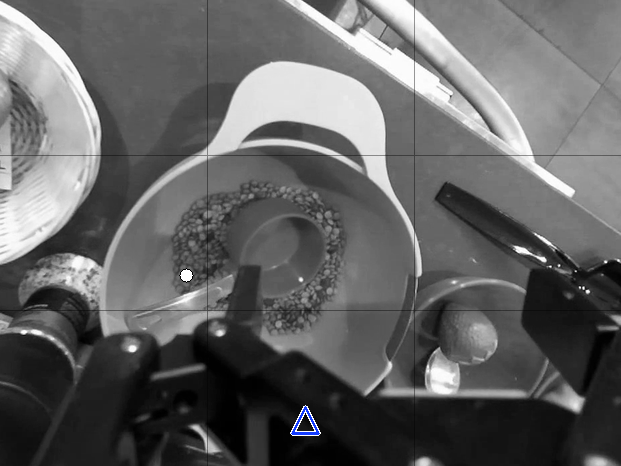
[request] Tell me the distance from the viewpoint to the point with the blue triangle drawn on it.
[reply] 0.082 metres
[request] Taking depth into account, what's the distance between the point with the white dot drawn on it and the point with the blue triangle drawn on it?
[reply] 0.280 metres
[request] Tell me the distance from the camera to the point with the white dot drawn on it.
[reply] 0.347 metres
